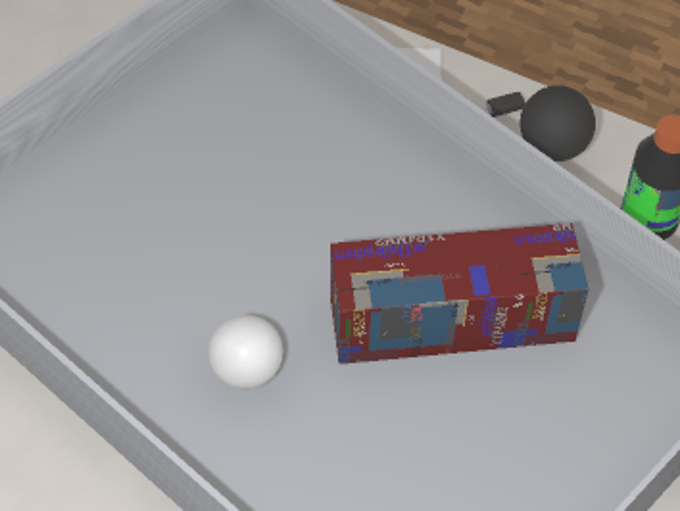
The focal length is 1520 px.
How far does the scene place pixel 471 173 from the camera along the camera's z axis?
1.324m

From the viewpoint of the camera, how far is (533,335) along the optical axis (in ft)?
3.962

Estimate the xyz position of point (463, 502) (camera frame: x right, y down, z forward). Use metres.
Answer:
(0.093, 0.186, 1.141)

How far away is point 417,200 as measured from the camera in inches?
51.42

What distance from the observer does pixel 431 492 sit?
3.757 ft

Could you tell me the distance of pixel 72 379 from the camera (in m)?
1.136

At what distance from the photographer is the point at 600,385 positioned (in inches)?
47.27

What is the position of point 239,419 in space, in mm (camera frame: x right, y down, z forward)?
(-77, 126, 1181)

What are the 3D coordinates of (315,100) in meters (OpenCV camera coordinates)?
(-0.021, -0.139, 1.370)

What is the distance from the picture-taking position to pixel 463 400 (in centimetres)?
119.2

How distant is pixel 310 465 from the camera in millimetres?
1158

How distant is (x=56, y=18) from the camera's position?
1.426 metres
